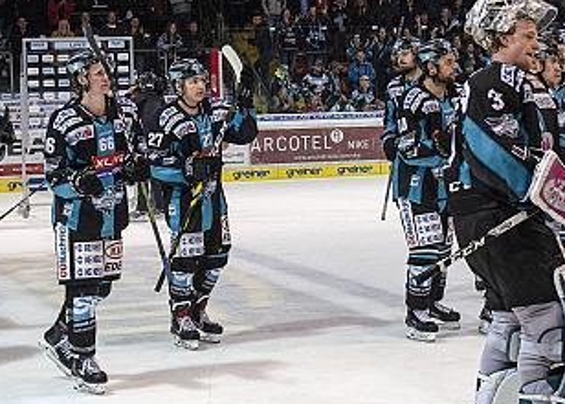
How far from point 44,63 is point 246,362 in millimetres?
11143

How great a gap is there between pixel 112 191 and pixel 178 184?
102 centimetres

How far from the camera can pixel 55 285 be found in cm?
1084

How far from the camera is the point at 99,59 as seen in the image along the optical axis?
22.9 feet

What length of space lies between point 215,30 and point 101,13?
194cm

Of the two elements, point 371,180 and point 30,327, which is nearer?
point 30,327

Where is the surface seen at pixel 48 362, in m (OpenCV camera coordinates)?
(-1.31, 0.90, 7.87)

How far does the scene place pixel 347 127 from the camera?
21.4m

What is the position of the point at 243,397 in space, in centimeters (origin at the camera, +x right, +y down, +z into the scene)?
(-19, 95, 685)

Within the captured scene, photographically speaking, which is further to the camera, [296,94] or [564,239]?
[296,94]

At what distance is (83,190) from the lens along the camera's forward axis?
6.81m

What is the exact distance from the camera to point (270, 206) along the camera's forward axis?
1677 cm

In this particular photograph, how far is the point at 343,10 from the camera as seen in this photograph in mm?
24368

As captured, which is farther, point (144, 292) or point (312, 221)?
point (312, 221)

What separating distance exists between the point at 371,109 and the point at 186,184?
46.2ft

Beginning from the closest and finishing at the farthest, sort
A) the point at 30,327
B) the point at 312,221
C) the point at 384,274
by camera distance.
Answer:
the point at 30,327 → the point at 384,274 → the point at 312,221

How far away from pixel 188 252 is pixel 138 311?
166 cm

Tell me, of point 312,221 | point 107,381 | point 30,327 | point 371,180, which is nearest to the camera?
point 107,381

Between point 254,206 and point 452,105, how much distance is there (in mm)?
8630

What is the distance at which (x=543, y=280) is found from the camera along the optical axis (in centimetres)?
503

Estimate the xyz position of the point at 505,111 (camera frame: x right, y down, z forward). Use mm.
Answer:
(808, -329, 5021)

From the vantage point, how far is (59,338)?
7342mm

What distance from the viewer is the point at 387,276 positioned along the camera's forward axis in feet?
35.4
